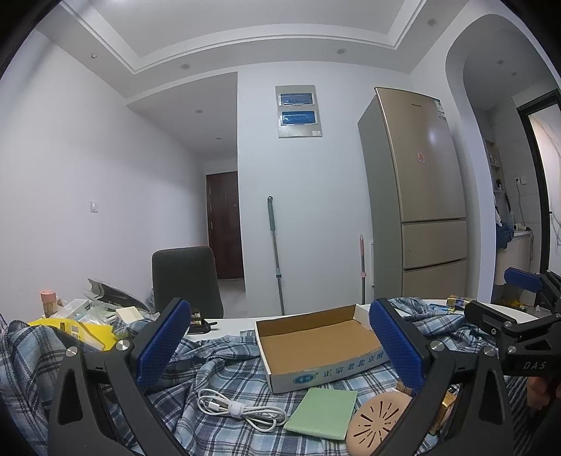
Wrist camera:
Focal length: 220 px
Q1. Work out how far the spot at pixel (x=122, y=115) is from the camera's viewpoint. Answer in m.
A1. 1.53 metres or so.

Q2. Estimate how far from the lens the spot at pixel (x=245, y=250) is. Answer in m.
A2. 1.53 metres, roughly.

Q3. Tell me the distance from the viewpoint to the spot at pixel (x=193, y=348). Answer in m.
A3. Around 0.33 metres.

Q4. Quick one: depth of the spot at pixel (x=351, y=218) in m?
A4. Somewhere near 1.50 metres.

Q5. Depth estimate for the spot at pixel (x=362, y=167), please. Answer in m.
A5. The depth is 1.49 metres.

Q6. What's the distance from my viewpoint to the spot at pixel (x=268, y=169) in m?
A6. 1.52 metres.

